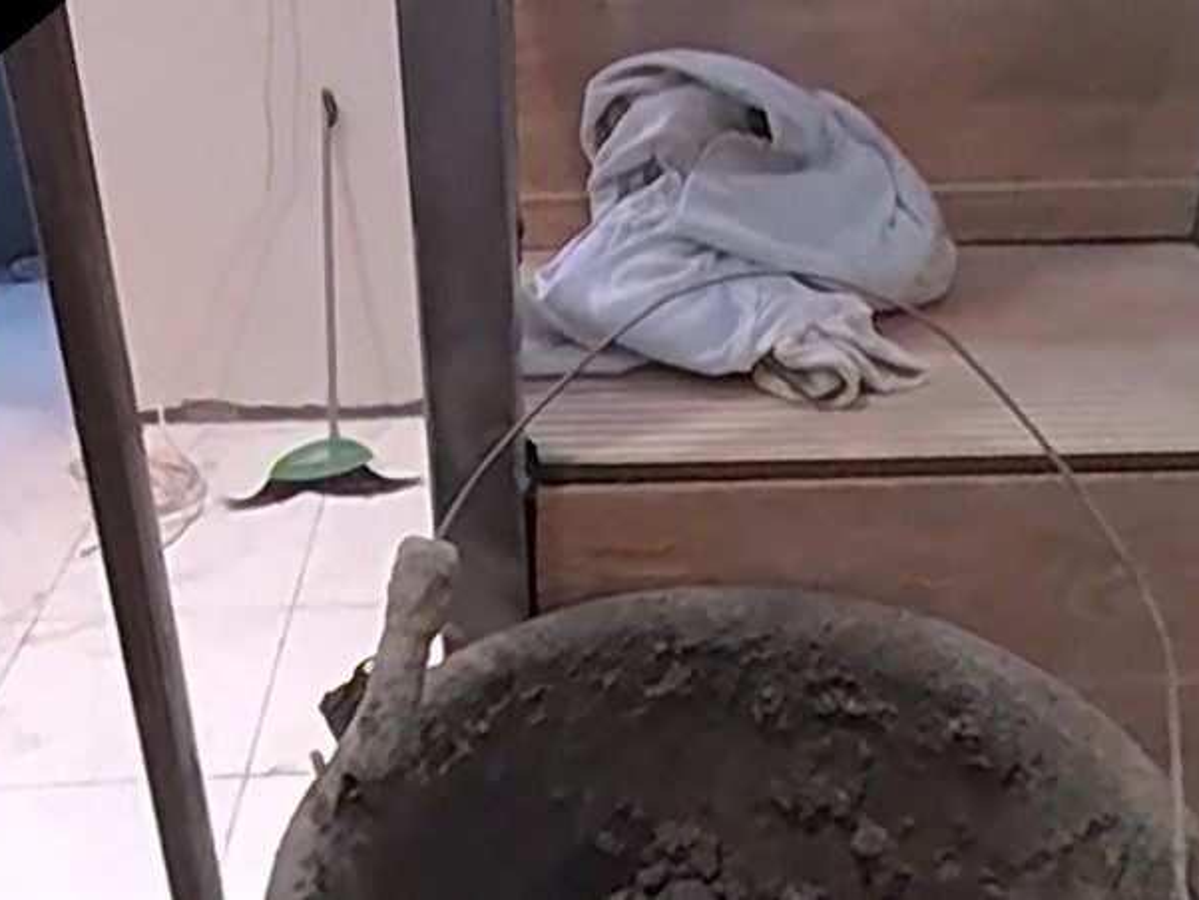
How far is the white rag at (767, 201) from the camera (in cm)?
60.7
